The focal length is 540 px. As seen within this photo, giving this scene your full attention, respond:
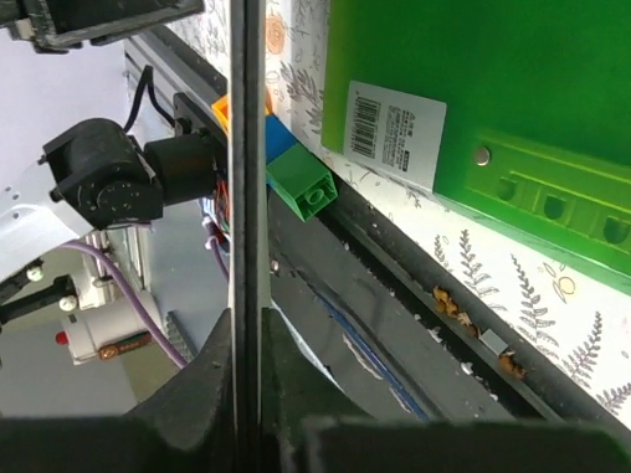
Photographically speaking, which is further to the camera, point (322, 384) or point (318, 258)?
point (318, 258)

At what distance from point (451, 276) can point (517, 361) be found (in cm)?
5.6

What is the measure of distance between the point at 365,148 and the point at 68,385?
2584 millimetres

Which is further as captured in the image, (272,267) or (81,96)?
(81,96)

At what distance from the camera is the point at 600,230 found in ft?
0.678

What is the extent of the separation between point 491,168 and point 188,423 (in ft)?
0.660

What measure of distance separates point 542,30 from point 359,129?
108 mm

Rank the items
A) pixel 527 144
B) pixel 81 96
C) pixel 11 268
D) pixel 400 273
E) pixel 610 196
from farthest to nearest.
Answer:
pixel 81 96 → pixel 11 268 → pixel 400 273 → pixel 527 144 → pixel 610 196

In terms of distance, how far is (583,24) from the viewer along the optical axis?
0.203 metres

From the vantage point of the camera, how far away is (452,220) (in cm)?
28.4

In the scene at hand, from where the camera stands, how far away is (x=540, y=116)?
0.221 metres

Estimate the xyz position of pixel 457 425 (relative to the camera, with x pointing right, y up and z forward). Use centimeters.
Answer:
(0.9, -1.2, 3.4)

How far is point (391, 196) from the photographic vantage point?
32.0cm

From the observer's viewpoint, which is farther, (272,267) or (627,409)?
(272,267)

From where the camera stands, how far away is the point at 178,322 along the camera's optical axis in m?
0.849

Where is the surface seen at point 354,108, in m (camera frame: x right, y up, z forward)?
(0.021, 0.071, 0.303)

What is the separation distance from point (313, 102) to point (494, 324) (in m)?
0.180

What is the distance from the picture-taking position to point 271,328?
11.9 cm

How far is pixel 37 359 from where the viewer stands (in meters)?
2.507

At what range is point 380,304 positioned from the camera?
0.357m

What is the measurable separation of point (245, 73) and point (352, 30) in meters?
0.223

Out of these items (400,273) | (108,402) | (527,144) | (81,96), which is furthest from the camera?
(108,402)

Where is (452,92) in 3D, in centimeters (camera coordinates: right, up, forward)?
(6.1, 6.5, 25.1)
